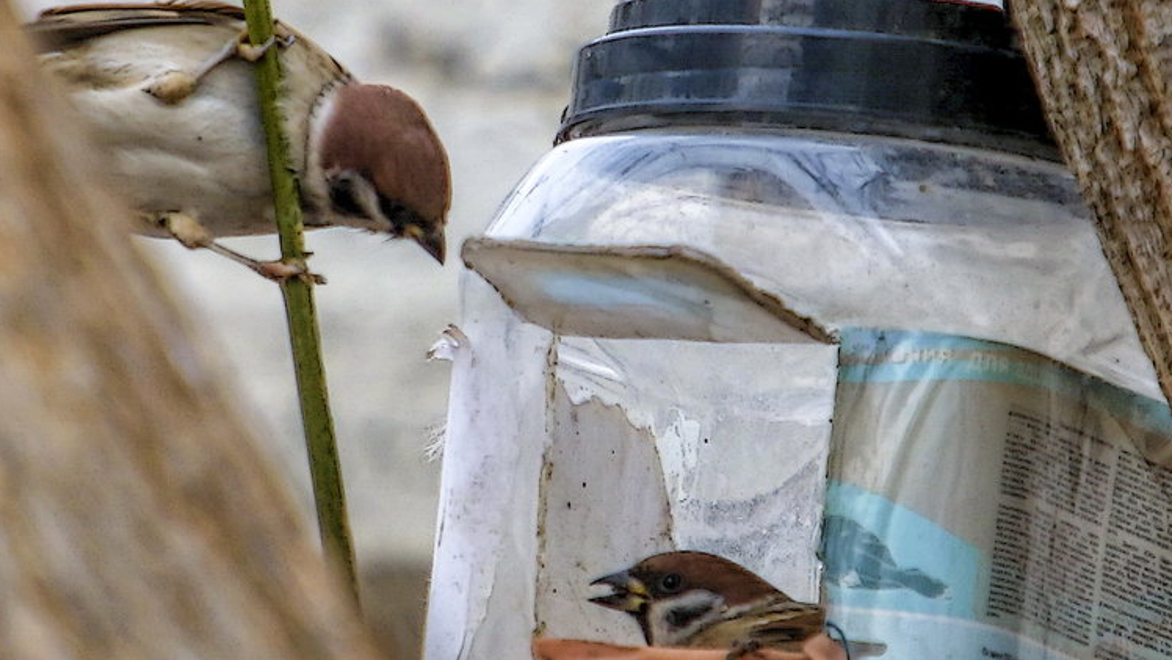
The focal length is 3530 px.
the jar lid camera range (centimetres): 82.8
